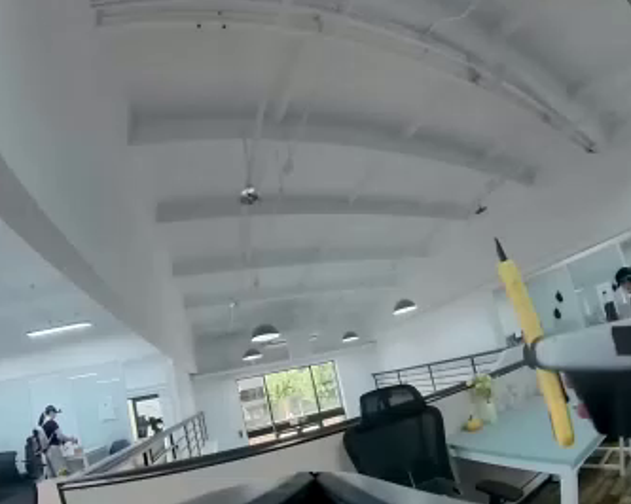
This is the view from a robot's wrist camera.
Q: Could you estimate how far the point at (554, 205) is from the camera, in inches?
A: Its depth is about 174 inches.
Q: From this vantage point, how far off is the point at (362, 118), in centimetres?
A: 320 centimetres from the camera.
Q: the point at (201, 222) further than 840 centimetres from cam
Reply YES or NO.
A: NO.
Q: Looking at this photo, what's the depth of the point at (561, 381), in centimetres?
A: Estimated at 16 centimetres.
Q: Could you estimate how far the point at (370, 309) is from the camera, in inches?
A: About 262 inches from the camera.
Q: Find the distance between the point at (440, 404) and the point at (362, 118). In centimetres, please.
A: approx 297 centimetres
